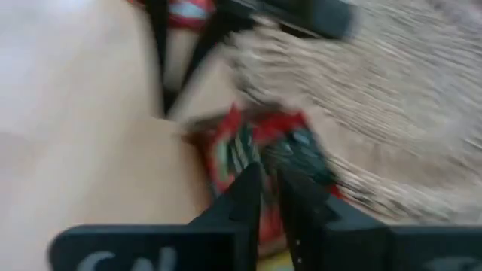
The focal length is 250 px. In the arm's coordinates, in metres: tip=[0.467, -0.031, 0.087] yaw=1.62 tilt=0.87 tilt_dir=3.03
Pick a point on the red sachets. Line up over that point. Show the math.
Red sachets: at (248, 150)
Going straight down, the gripper lands at: (232, 214)
Error right in the picture ≈ 0.001 m
Error up in the picture ≈ 0.028 m
Picture right, in the arm's axes = (cos(yaw), sin(yaw)) = (cos(1.62), sin(1.62)) = (-0.049, 0.999)
Picture up, in the arm's axes = (-sin(yaw), cos(yaw)) = (-0.999, -0.049)
Move = error right × picture right + error up × picture up = 0.001 × (-0.049, 0.999) + 0.028 × (-0.999, -0.049) = (-0.028, 0.000) m
Goal = tip + move = (0.467, -0.031) + (-0.028, 0.000) = (0.439, -0.031) m
Length of the move = √((-0.028)² + 0.000²) = 0.028 m
Lined up to begin with (within 0.02 m)? 0.028 ≥ 0.02, so no
